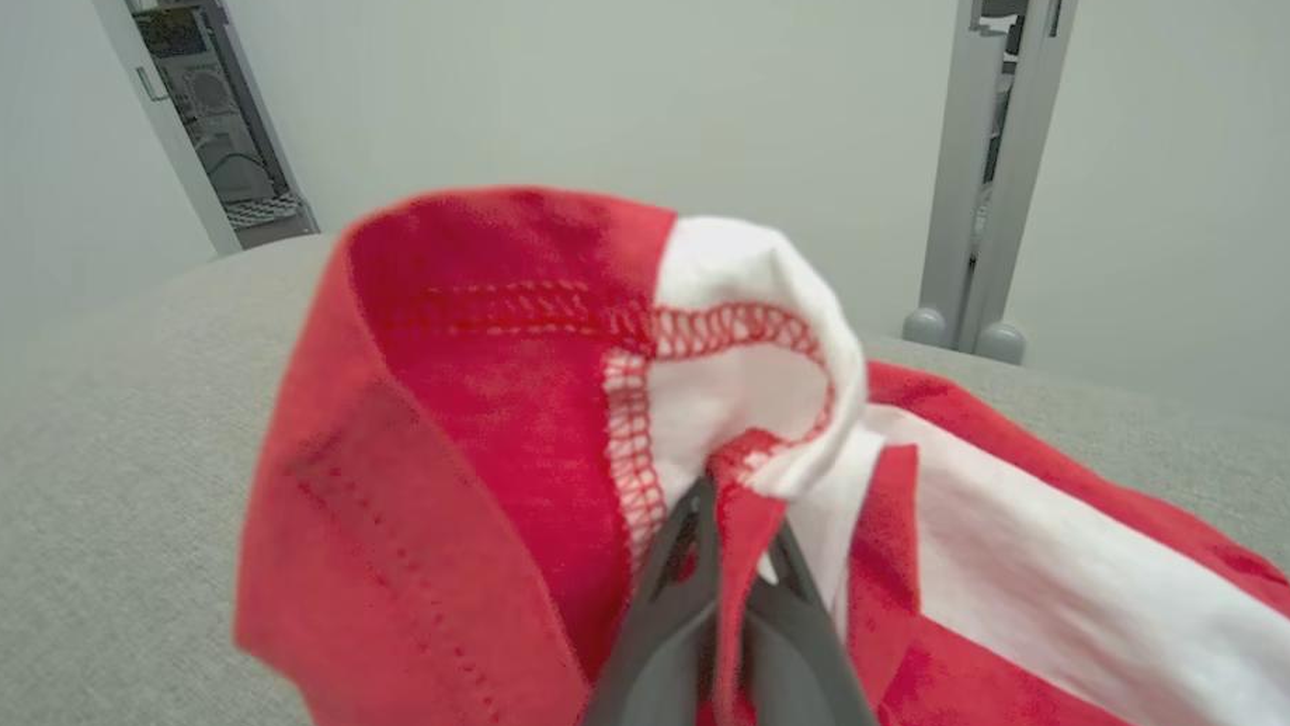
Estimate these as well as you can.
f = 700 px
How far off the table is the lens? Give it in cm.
18.6 cm
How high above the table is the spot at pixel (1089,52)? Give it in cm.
4.7 cm
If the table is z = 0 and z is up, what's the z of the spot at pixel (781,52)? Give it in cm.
4.1 cm
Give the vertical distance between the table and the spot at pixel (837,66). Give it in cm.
3.2 cm
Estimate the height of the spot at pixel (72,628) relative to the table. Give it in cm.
0.0 cm
